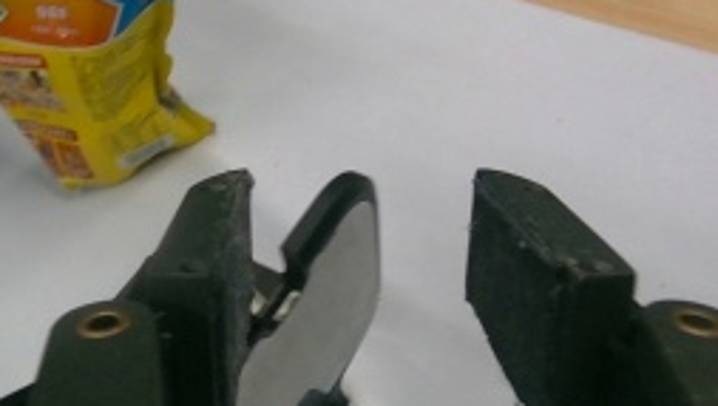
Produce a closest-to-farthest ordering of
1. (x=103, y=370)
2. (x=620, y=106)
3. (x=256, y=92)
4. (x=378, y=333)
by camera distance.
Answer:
(x=103, y=370) < (x=378, y=333) < (x=620, y=106) < (x=256, y=92)

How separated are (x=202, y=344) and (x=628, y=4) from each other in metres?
0.433

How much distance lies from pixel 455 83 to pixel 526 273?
303 millimetres

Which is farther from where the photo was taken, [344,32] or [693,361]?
[344,32]

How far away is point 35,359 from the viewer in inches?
11.62

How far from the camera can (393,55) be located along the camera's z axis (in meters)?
0.400

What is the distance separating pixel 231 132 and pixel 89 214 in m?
0.097

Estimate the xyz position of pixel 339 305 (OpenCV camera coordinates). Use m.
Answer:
(-0.005, 0.025, 0.152)

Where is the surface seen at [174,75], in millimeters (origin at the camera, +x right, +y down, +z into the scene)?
(-129, -89, 421)

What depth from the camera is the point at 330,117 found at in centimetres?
37.2

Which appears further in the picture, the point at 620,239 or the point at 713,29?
the point at 713,29

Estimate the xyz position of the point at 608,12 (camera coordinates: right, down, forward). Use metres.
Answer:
(0.167, -0.128, 0.424)

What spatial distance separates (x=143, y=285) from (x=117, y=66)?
25.3 cm

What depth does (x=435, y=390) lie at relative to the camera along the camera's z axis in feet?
0.850

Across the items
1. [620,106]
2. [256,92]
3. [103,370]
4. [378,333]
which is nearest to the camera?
[103,370]

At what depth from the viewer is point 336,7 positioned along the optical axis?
0.443m

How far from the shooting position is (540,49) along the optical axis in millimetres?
380

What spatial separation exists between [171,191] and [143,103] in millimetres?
55

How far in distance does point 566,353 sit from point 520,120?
11.17 inches

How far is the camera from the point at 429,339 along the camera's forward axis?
0.898 feet

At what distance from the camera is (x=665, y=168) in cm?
31.2

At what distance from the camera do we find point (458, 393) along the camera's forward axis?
0.257m
